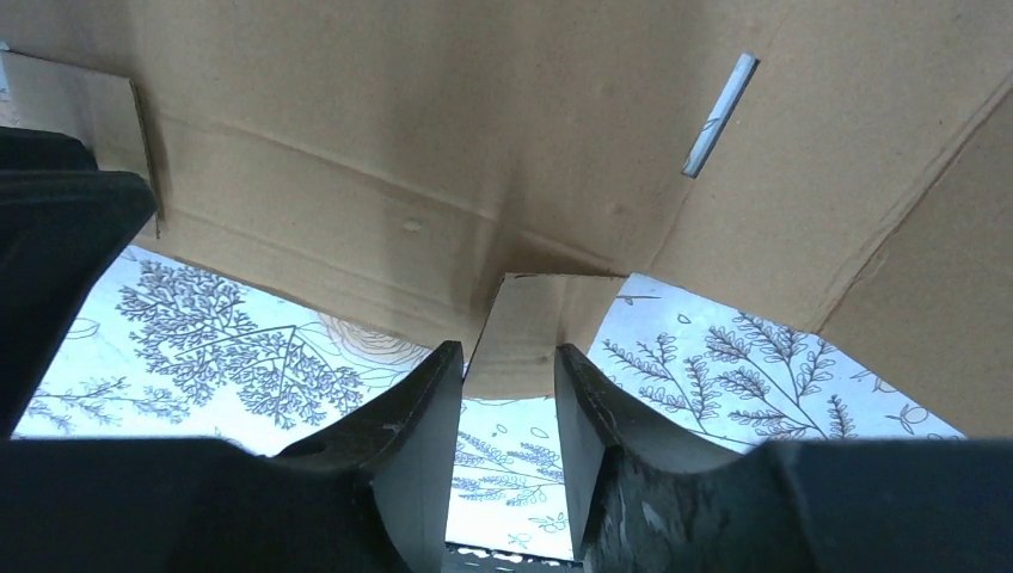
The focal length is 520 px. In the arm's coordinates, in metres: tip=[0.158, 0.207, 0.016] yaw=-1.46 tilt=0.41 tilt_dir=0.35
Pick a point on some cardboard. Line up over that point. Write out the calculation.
Cardboard: at (416, 148)
Spot straight below the gripper: (510, 345)
Offset right in the picture ≈ -0.026 m
Offset up in the picture ≈ 0.056 m
Picture right, in the arm's axes = (cos(yaw), sin(yaw)) = (cos(-1.46), sin(-1.46)) = (0.111, -0.994)
Picture up, in the arm's axes = (-sin(yaw), cos(yaw)) = (0.994, 0.111)
Move = offset right · picture right + offset up · picture up = -0.026 · (0.111, -0.994) + 0.056 · (0.994, 0.111) = (0.053, 0.032) m
Target = tip + move = (0.158, 0.207) + (0.053, 0.032) = (0.211, 0.239) m
Length of the move = √(0.053² + 0.032²) = 0.062 m
Already lined up (within 0.02 m)? 0.062 ≥ 0.02, so no
